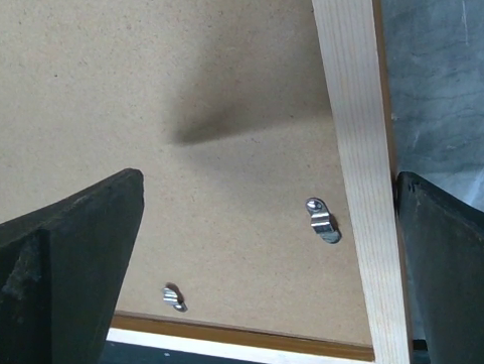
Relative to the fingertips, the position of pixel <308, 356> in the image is lower.
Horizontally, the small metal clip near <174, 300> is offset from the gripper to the left.
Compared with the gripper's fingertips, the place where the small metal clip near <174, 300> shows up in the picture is lower.
